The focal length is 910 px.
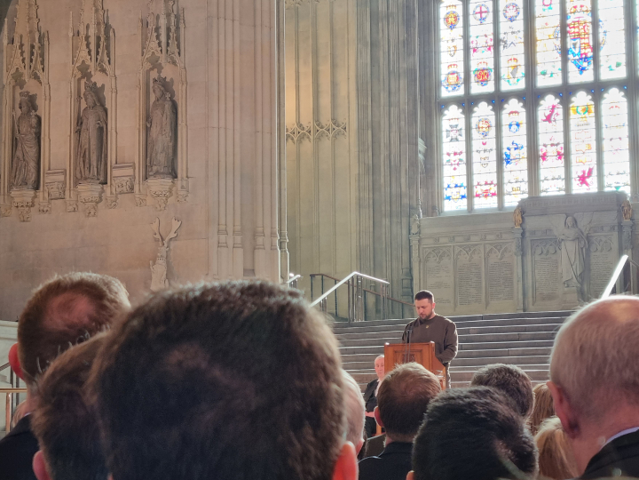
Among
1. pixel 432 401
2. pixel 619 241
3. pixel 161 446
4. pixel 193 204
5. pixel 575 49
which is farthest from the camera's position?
pixel 575 49

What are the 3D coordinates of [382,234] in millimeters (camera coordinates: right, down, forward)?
(1269, -117, 18465)

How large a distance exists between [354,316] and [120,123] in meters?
6.52

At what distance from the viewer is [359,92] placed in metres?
18.4

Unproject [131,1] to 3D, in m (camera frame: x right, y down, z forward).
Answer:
(-2.39, -3.04, 11.66)

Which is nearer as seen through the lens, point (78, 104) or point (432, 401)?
point (432, 401)

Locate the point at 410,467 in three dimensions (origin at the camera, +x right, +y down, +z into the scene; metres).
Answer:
(0.29, 0.73, 2.91)

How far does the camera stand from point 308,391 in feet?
3.31

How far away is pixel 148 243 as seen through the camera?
1136 centimetres

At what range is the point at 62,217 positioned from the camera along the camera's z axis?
11.8m

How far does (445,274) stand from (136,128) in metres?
9.14

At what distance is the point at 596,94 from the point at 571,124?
85 cm

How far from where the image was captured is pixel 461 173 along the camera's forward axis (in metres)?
21.0

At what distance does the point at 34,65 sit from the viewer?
12091 mm

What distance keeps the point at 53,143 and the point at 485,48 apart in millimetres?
12179

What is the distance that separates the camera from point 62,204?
39.0 ft

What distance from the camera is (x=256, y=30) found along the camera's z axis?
11664 millimetres

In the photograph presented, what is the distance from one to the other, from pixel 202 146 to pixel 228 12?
174 centimetres

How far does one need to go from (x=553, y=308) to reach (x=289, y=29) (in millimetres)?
7768

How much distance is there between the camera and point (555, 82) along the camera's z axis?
67.0 ft

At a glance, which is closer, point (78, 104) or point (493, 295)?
point (78, 104)

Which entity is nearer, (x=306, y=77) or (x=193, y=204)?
(x=193, y=204)

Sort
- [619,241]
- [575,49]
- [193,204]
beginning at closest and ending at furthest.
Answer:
1. [193,204]
2. [619,241]
3. [575,49]
